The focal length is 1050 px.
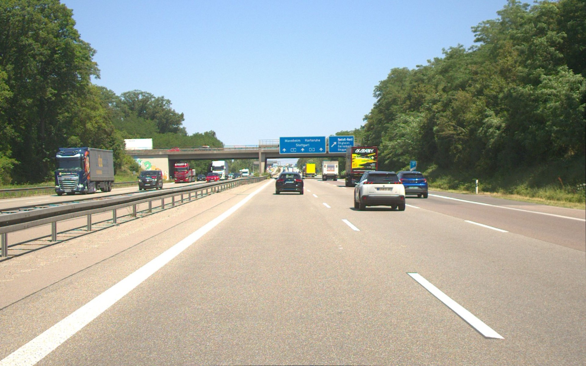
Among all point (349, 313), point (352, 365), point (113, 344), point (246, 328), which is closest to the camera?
point (352, 365)

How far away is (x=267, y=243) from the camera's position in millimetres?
21720

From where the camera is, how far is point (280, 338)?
9526 millimetres

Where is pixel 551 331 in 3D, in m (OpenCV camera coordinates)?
(2.52, 1.47, 10.14)

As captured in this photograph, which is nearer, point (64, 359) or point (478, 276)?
point (64, 359)

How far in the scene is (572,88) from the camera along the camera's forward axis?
67.0 m

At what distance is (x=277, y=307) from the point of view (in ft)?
38.4

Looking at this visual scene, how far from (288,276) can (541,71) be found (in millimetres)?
58238

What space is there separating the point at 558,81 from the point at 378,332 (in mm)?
60546

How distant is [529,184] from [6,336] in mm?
59163

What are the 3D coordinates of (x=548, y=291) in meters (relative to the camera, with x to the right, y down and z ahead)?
(3.34, 1.44, 13.58)

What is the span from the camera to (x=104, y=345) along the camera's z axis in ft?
29.8

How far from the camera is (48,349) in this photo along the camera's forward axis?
349 inches

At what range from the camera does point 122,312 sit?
11.2m

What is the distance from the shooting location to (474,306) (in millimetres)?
11947

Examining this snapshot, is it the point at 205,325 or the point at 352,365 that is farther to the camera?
the point at 205,325

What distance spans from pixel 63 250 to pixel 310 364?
12.1 m

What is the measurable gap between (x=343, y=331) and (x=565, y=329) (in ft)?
7.20

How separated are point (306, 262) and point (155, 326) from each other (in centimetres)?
737

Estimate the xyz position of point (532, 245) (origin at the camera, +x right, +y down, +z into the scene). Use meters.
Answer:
(4.91, 1.34, 21.26)

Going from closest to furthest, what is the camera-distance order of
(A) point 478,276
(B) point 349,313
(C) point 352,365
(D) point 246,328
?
(C) point 352,365, (D) point 246,328, (B) point 349,313, (A) point 478,276

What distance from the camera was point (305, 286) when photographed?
45.2ft

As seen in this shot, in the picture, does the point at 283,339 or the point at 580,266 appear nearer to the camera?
the point at 283,339
